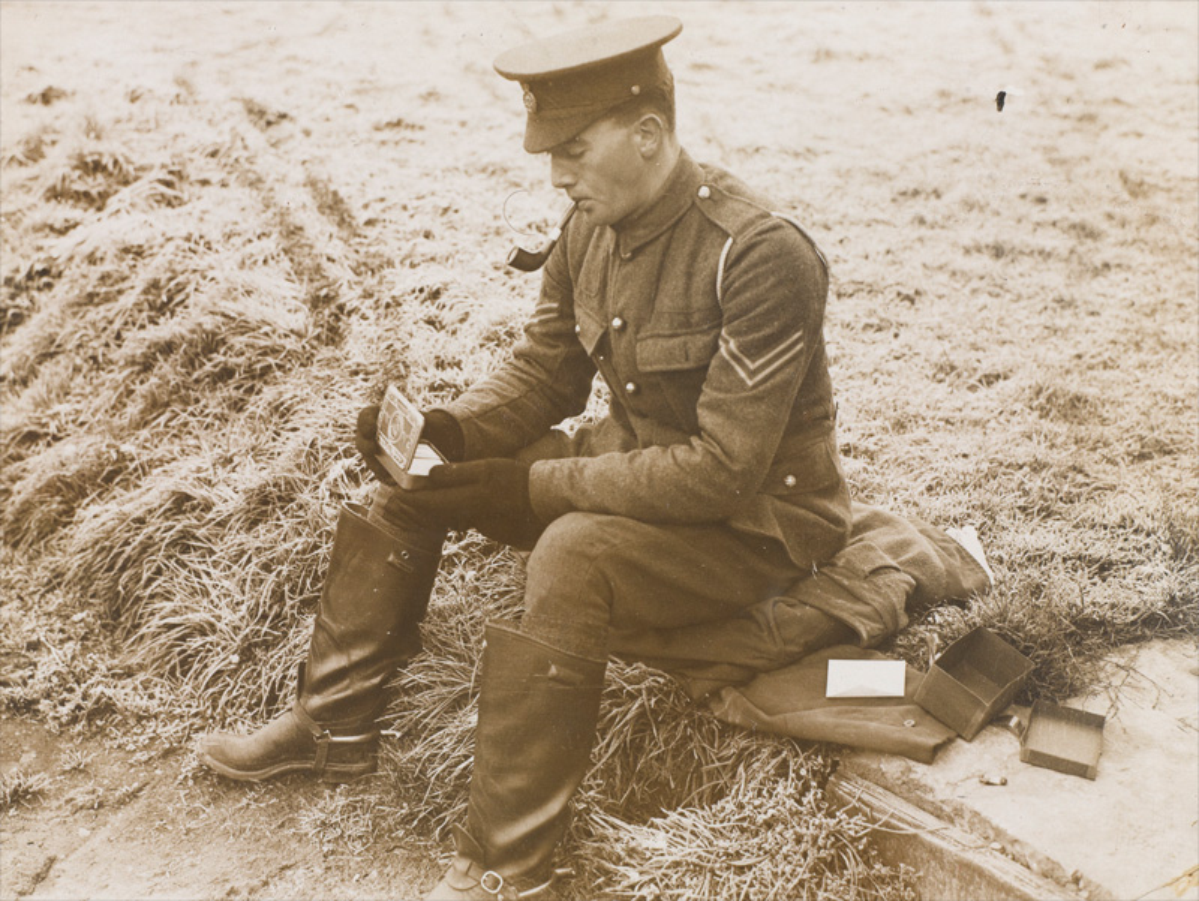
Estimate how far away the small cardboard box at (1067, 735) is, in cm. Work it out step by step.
Endpoints: (1024, 730), (1101, 750)
Real size ≈ 18.6 cm
Size in pixels = √((1101 - 1024)² + (750 - 730)²) = 80 px
Focal length ≈ 1050 px
Depth = focal length × real size / size in pixels = 1050 × 18.6 / 80 = 244.1 cm
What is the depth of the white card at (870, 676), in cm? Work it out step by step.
Endpoints: (826, 678), (905, 678)
Real size ≈ 19.5 cm
Size in pixels = 905 - 826 = 79 px
Depth = focal length × real size / size in pixels = 1050 × 19.5 / 79 = 259.2 cm
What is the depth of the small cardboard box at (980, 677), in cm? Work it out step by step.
Endpoints: (1005, 641), (941, 722)
Real size ≈ 25.4 cm
Size in pixels = √((1005 - 941)² + (722 - 641)²) = 103 px
Depth = focal length × real size / size in pixels = 1050 × 25.4 / 103 = 258.9 cm
